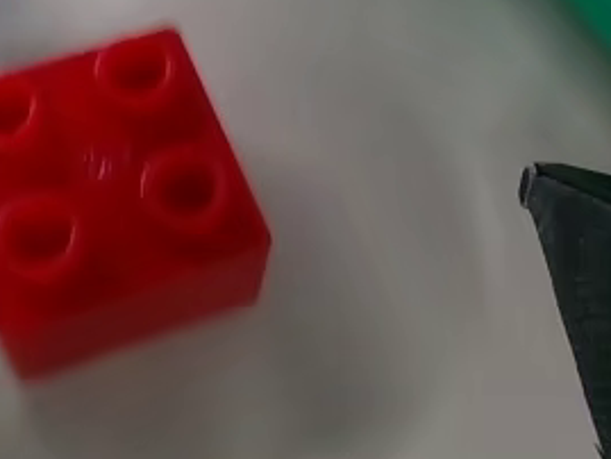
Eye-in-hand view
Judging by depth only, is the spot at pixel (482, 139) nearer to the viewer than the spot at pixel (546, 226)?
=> Nope.
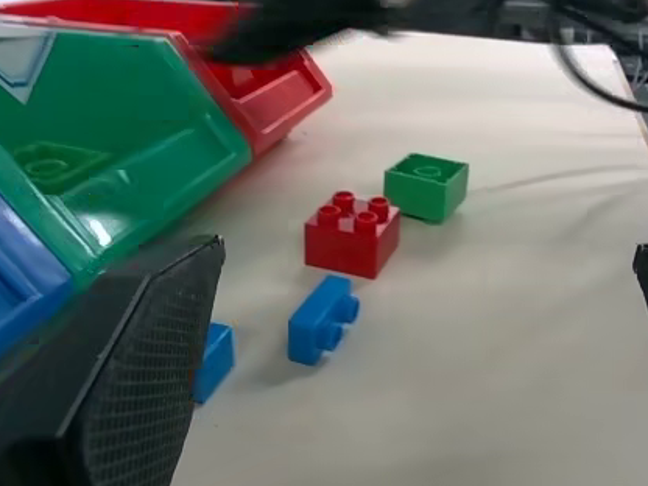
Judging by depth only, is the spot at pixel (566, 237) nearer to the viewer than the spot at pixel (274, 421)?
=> Nope.
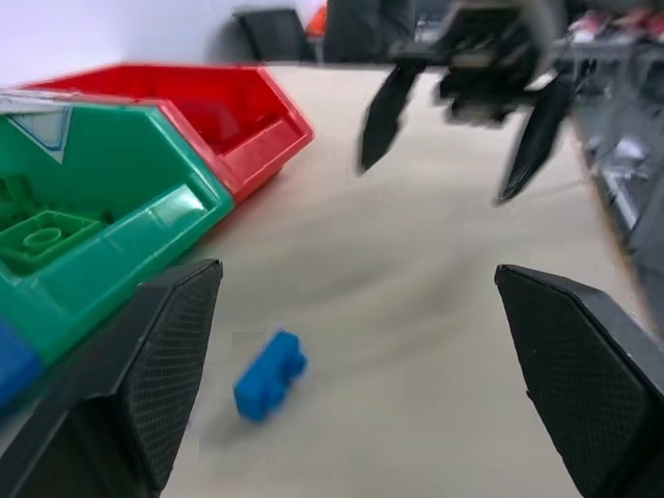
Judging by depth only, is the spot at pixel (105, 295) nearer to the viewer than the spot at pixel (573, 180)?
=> Yep.
